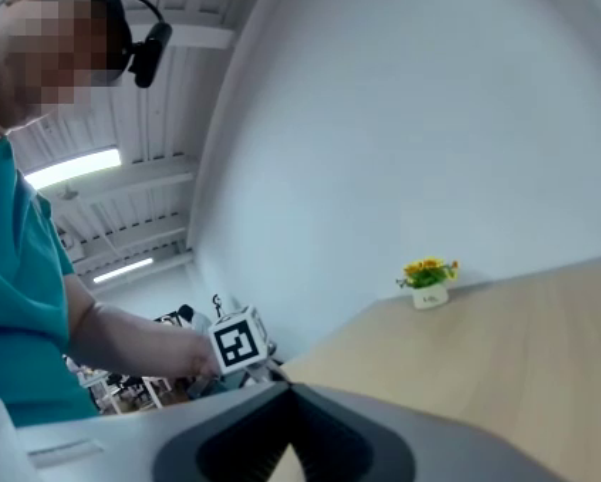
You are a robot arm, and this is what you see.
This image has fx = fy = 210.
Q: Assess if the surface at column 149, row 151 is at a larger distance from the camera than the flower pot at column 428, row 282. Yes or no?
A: Yes
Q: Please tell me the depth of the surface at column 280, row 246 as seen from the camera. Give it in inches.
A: 67.2 in or so.
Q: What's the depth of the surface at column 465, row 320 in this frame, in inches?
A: Maybe 18.8 in.
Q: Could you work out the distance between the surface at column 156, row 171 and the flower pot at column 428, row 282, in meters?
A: Estimated: 2.923 m.
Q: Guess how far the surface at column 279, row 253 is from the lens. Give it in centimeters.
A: 175.6 cm from the camera.
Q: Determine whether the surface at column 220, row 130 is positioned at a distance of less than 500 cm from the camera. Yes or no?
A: Yes
